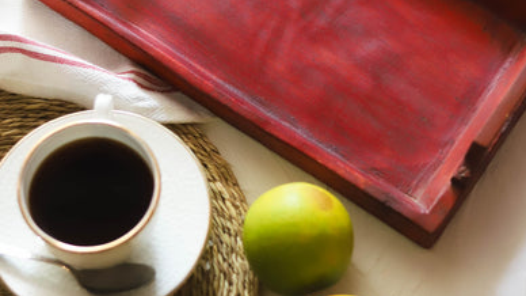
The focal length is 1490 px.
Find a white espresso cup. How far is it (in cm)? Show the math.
Position in the image: (90, 189)
Endpoints: (77, 266), (105, 95)
Apparent span = √((105 - 77)² + (266 - 95)²) = 173 px
Actual span ≈ 10.4 cm
Depth = focal length × actual span / apparent span = 1490 × 10.4 / 173 = 89.6 cm
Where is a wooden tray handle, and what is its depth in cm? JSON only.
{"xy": [504, 113], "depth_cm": 95.1}
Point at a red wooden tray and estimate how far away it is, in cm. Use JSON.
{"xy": [297, 7], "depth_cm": 102.0}
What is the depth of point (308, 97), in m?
0.993
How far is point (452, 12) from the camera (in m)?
1.021
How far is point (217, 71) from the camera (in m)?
1.000
